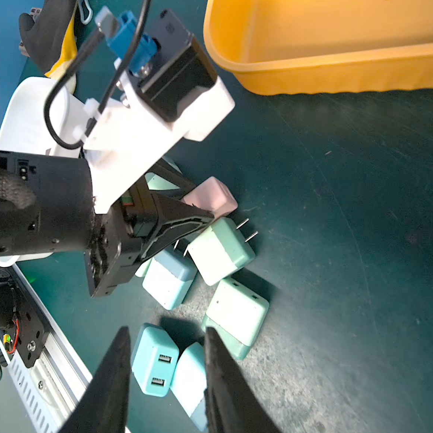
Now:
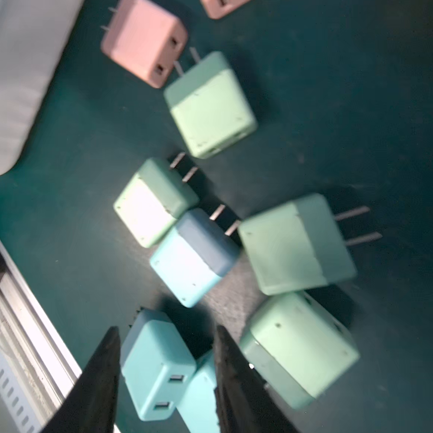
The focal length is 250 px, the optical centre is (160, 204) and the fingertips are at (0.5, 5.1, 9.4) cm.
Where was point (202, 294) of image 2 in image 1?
[175, 297]
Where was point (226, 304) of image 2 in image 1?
[197, 307]
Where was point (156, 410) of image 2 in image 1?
[154, 385]
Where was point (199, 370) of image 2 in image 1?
[182, 354]
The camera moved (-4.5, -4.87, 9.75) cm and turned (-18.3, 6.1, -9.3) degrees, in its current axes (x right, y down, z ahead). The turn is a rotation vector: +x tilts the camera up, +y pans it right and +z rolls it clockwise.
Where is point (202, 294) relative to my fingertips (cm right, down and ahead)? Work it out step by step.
Match in image 1: (175, 297)
Lens distortion: small
Without the rotation = (175, 297) rotated by (18.3, -6.1, 9.3) degrees = (140, 213)
Shift in y = 213 - 294 = -81 px
Pixels from centre = 213 - 204 = 9 px
Depth = (focal length × move down - pixels from centre × move ahead) / shift = (250 × (-4.87) - 9 × 9.75) / (-81) = (-1217.5 - 87.75) / (-81) = -1305.25 / (-81) = 16.1 cm
Right of the camera ≈ 2.7 cm
Down from the camera ≈ 5.4 cm
From the fingertips = (right, down, depth) - fingertips = (2.7, 5.4, 16.1) - (0.5, 5.1, 9.4) = (2.2, 0.3, 6.7) cm
Between the fingers? no
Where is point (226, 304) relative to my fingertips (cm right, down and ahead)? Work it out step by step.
Match in image 1: (197, 307)
Lens distortion: small
Without the rotation = (197, 307) rotated by (18.3, -6.1, 9.3) degrees = (159, 224)
Shift in y = 224 - 304 = -80 px
Pixels from centre = 224 - 204 = 20 px
Depth = (focal length × move down - pixels from centre × move ahead) / shift = (250 × (-4.87) - 20 × 9.75) / (-80) = (-1217.5 - 195) / (-80) = -1412.5 / (-80) = 17.7 cm
Right of the camera ≈ 4.7 cm
Down from the camera ≈ 6.6 cm
From the fingertips = (right, down, depth) - fingertips = (4.7, 6.6, 17.7) - (0.5, 5.1, 9.4) = (4.2, 1.5, 8.3) cm
Between the fingers? no
